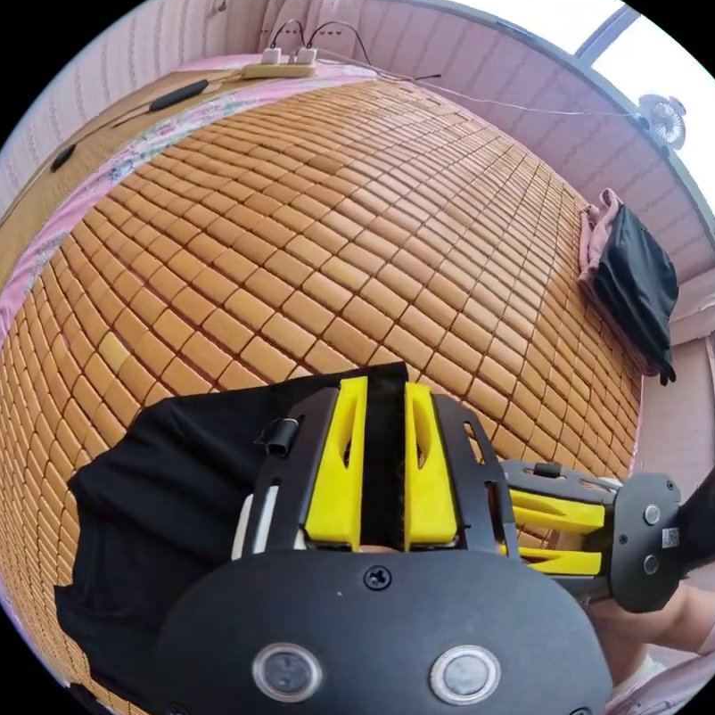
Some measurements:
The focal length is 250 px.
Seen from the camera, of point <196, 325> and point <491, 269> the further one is point <491, 269>.
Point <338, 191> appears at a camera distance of 248 mm.
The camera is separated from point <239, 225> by 217 mm.
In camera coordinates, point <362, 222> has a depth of 238 mm.
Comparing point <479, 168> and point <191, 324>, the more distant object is point <479, 168>.
